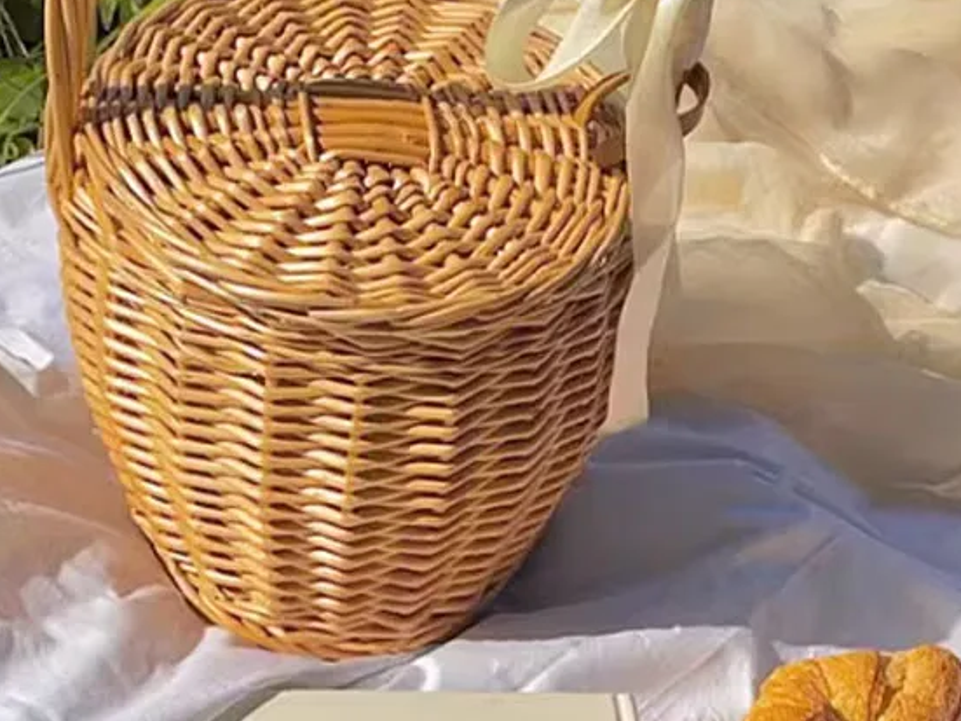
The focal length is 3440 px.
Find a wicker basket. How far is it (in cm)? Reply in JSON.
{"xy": [333, 245], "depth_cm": 118.9}
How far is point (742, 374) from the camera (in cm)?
143.6
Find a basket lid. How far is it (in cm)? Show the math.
Position in the image: (340, 152)
Endpoints: (84, 110), (623, 199)
Size in the image = sqrt((623 - 84)^2 + (199 - 110)^2) = 546 px
Physical size: about 19.5 cm
Depth = focal length * physical size / size in the image = 3440 * 19.5 / 546 = 122.9 cm
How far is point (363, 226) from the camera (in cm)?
120.0
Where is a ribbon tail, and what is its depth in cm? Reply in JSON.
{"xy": [658, 157], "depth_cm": 122.4}
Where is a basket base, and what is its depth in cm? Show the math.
Position in the image: (333, 639)
Endpoints: (184, 597), (470, 625)
Size in the image = sqrt((470 - 184)^2 + (625 - 597)^2) = 287 px
Physical size: about 10.8 cm
Depth = focal length * physical size / size in the image = 3440 * 10.8 / 287 = 129.4 cm
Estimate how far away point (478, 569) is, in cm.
129.0
